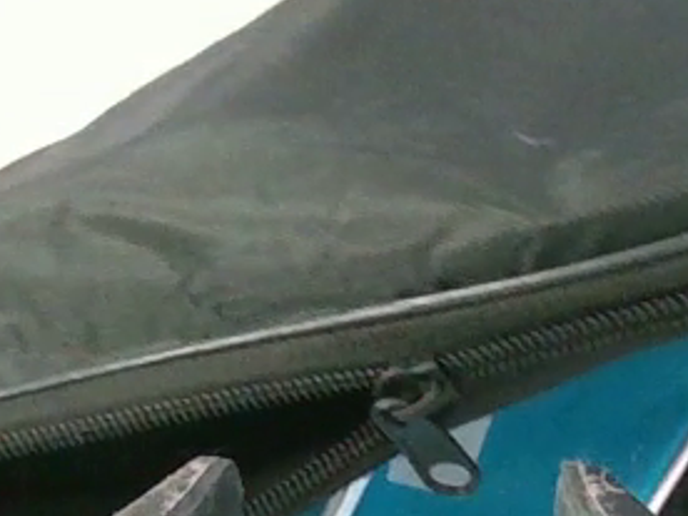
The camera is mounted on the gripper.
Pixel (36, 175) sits 208 millimetres from the camera.
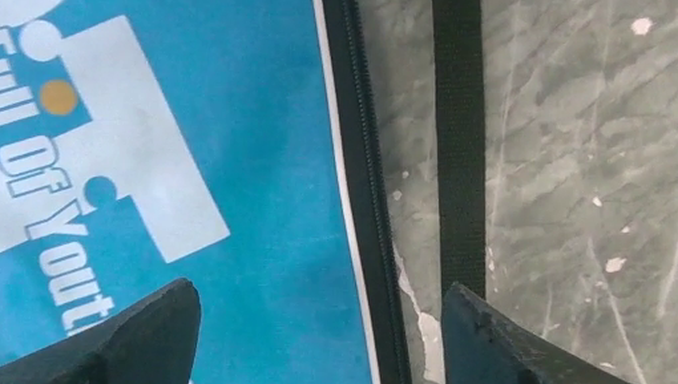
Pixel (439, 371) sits 247 millimetres from the camera.
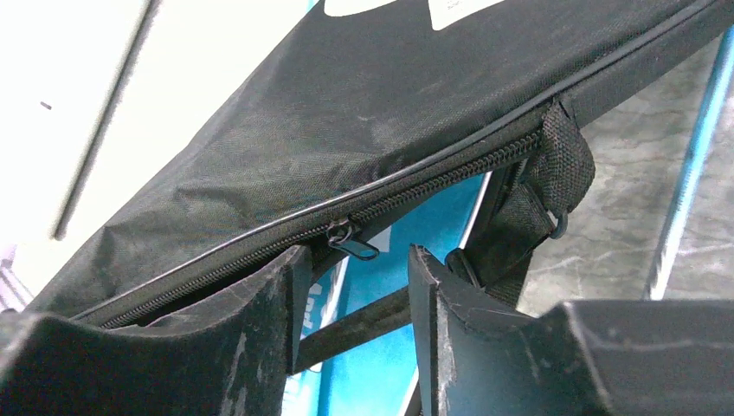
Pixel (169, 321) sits 75 millimetres from the camera.
